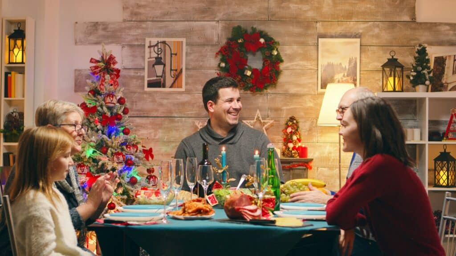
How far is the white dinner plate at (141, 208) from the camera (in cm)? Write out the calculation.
Endpoints: (117, 208), (171, 208)
True size ~ 25.2 cm
Size in the image = 171 - 117 = 54 px
Focal length ~ 550 px
Distance from the camera = focal length * true size / size in the image = 550 * 25.2 / 54 = 256.7 cm
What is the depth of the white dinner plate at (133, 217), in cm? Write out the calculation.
Endpoints: (104, 216), (163, 216)
True size ~ 24.4 cm
Size in the image = 163 - 104 = 59 px
Distance from the camera = focal length * true size / size in the image = 550 * 24.4 / 59 = 227.5 cm
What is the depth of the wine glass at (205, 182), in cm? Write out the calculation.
Endpoints: (205, 164), (205, 198)
True size ~ 16.0 cm
Size in the image = 198 - 164 = 34 px
Distance from the camera = focal length * true size / size in the image = 550 * 16.0 / 34 = 258.8 cm
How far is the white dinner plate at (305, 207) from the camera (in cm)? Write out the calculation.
Endpoints: (280, 206), (325, 206)
True size ~ 22.0 cm
Size in the image = 325 - 280 = 45 px
Distance from the camera = focal length * true size / size in the image = 550 * 22.0 / 45 = 268.9 cm
